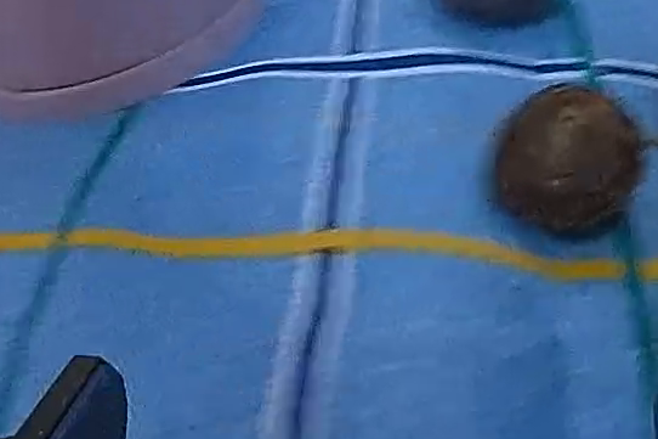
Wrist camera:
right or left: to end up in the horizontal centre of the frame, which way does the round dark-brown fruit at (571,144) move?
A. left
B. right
A. left
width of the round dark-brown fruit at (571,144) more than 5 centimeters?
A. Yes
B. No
B. No
